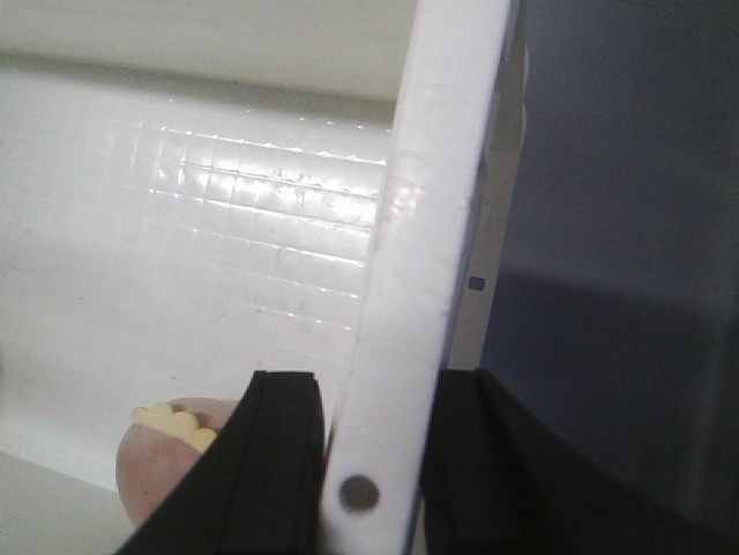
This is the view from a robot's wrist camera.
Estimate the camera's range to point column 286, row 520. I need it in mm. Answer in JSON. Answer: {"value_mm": 72}
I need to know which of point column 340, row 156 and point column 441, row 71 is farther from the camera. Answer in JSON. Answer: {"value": "point column 340, row 156"}
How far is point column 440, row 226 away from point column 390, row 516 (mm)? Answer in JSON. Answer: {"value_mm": 45}
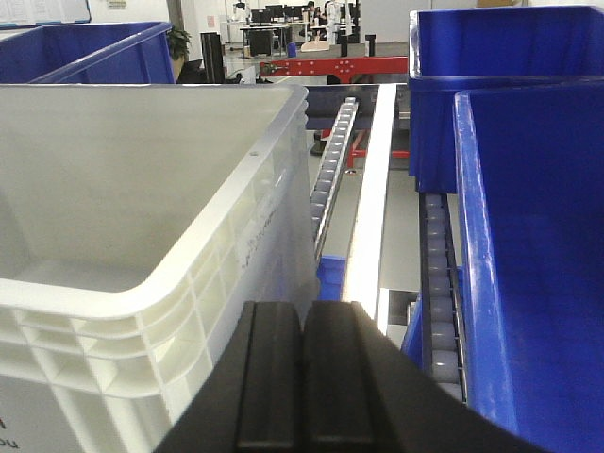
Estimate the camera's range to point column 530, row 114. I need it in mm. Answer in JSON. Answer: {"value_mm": 535}
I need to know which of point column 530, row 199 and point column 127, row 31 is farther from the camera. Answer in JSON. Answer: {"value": "point column 127, row 31"}
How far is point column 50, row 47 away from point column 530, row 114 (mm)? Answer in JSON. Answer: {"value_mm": 968}
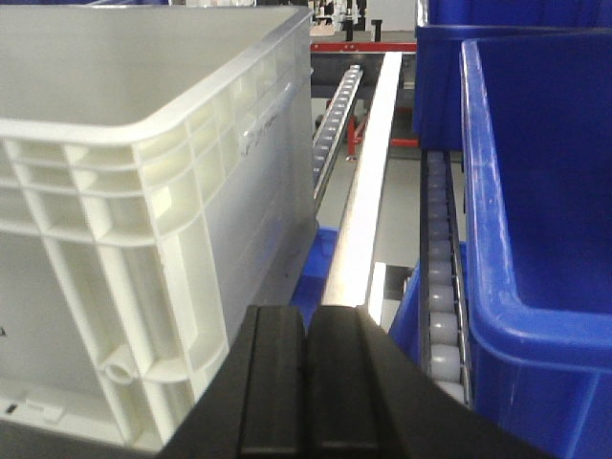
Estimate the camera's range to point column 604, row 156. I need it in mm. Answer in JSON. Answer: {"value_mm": 572}
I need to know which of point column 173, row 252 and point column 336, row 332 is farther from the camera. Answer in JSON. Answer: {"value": "point column 173, row 252"}
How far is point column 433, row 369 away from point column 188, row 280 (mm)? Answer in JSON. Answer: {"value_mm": 220}
